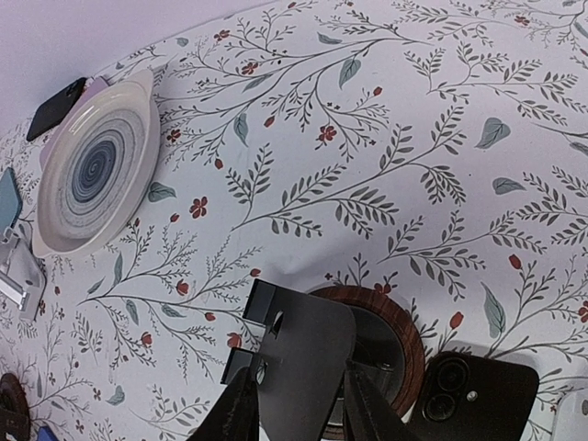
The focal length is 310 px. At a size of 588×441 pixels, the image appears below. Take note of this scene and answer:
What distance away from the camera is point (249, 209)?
21.3 centimetres

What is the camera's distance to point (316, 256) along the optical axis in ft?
0.623

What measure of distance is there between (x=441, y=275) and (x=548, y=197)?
91 millimetres

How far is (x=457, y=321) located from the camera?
15.4 cm

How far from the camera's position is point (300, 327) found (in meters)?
0.132

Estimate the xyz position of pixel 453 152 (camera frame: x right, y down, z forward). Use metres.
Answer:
(0.102, -0.042, 0.182)

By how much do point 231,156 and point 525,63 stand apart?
0.249m

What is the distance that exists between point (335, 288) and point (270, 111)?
142 mm

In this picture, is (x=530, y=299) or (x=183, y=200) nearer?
(x=530, y=299)

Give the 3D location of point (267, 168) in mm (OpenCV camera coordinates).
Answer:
(-19, -35, 218)

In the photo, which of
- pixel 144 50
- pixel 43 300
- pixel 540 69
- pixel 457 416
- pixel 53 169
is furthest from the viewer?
pixel 144 50

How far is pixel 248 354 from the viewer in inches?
6.66

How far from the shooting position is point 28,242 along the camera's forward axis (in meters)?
0.300

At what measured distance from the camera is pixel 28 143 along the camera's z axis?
380 millimetres

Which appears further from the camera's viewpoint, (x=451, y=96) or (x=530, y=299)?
(x=451, y=96)

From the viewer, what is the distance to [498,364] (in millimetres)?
133

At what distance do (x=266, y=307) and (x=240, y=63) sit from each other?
215 millimetres
